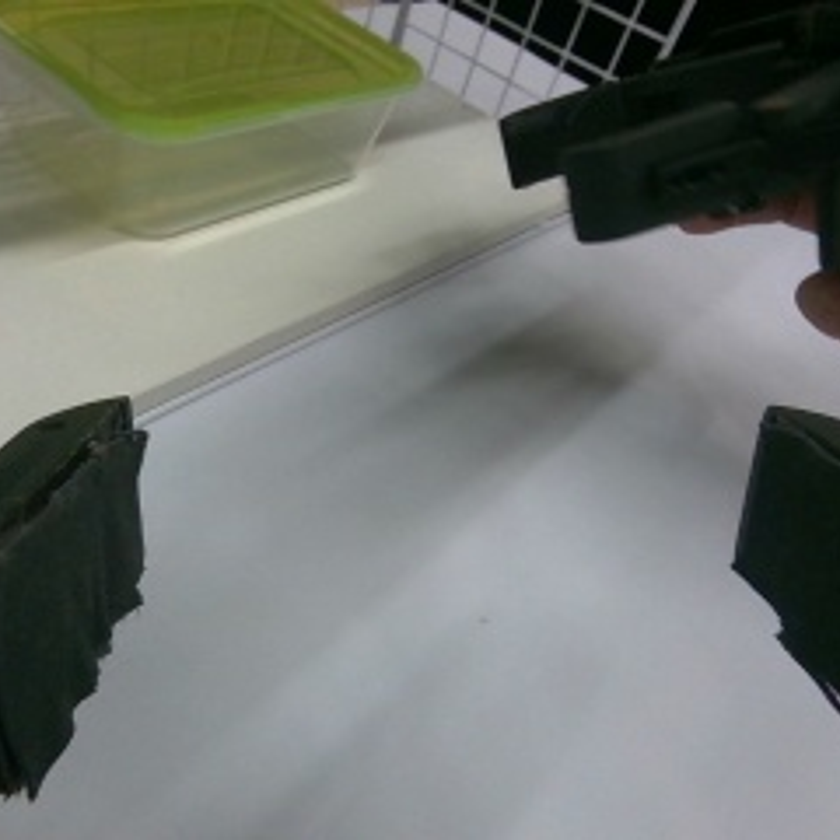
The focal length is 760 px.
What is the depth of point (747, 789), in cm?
19.6
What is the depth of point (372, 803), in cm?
16.9
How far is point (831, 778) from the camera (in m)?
0.20
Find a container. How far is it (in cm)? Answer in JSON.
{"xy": [197, 110], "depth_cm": 23.5}
